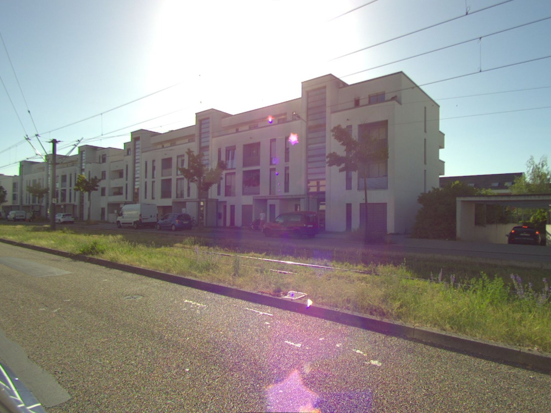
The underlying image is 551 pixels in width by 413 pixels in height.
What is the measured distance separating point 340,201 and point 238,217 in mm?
12125

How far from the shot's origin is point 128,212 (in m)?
35.1

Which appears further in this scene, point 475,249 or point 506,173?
point 506,173

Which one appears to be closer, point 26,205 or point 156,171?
point 156,171

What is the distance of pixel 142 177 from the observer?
160ft

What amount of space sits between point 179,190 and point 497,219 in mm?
33885

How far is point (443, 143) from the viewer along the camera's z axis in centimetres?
3599

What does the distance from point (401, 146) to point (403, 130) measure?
1.39 metres

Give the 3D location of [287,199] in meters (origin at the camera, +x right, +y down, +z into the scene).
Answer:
(0.93, -0.58, 27.71)

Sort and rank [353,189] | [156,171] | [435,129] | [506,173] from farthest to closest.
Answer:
[506,173] > [156,171] > [435,129] > [353,189]

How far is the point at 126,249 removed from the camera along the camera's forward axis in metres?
10.9

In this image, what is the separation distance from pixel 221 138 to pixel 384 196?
1977 centimetres

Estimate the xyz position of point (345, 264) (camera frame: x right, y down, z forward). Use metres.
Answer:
(2.05, 1.64, 9.97)

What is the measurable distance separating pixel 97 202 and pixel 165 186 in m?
21.4

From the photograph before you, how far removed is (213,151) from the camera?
3896 cm

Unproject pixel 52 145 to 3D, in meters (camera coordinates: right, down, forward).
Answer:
(-17.90, -4.79, 27.78)

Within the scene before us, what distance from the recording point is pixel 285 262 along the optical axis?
33.7ft

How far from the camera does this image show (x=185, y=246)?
14700mm

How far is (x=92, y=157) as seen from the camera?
2425 inches

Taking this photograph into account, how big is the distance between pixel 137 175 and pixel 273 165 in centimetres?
2588

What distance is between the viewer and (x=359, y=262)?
10795mm

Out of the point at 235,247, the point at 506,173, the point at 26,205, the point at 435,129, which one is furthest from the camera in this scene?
the point at 26,205

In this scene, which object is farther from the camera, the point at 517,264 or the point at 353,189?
the point at 353,189
